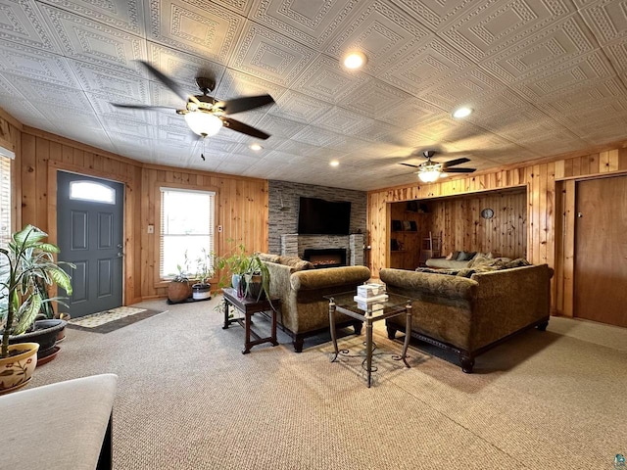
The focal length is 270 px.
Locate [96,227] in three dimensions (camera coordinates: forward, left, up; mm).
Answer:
(4164, 3381, 114)

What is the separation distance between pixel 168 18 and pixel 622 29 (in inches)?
108

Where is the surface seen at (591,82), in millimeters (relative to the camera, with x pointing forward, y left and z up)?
(2174, -2259, 1239)

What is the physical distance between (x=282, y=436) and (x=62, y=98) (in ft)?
11.6

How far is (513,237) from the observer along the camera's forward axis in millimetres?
6555

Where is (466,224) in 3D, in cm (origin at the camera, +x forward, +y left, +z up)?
(759, -435, 29)

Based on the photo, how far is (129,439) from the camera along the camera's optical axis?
1627 mm

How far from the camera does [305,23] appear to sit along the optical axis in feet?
5.24

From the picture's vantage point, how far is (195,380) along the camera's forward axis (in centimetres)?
229

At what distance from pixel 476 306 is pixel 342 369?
1345 millimetres

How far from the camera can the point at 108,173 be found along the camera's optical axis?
4309 millimetres

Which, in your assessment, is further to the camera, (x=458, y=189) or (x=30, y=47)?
(x=458, y=189)

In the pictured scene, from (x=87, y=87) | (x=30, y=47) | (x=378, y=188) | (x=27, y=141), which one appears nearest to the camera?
(x=30, y=47)

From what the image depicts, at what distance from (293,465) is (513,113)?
353 centimetres

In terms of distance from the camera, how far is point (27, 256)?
262 cm

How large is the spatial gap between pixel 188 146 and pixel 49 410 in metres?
3.72

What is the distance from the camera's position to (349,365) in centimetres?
253

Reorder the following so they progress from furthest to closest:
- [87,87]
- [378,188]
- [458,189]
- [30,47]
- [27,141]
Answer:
[378,188], [458,189], [27,141], [87,87], [30,47]

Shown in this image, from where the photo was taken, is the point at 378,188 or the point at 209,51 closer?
the point at 209,51

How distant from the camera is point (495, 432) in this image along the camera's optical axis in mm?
1682

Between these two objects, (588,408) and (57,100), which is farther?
(57,100)

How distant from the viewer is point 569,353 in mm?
2834

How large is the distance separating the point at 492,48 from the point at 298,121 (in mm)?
1850
